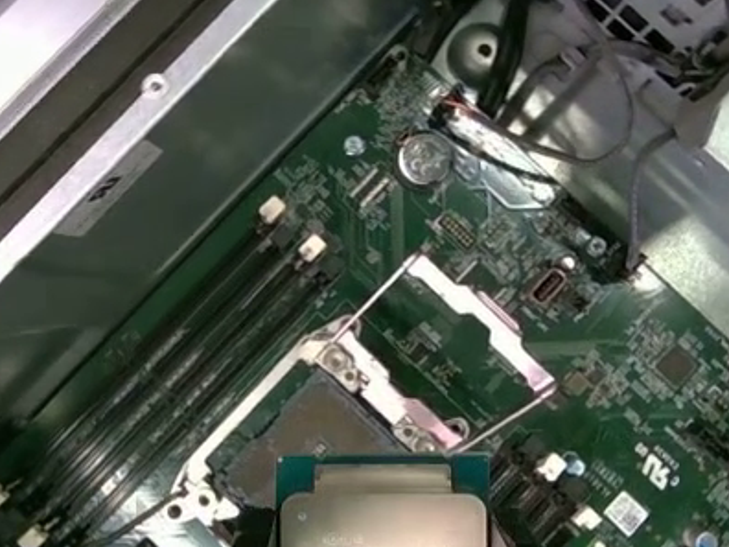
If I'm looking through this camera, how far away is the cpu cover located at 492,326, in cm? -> 27.8 cm.
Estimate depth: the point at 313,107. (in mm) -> 271 mm.
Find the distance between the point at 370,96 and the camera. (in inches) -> 11.1 in.
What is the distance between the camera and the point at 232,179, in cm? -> 25.9 cm.
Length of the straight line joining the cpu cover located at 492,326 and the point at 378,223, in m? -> 0.058 m.
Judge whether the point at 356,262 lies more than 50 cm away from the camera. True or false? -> False.
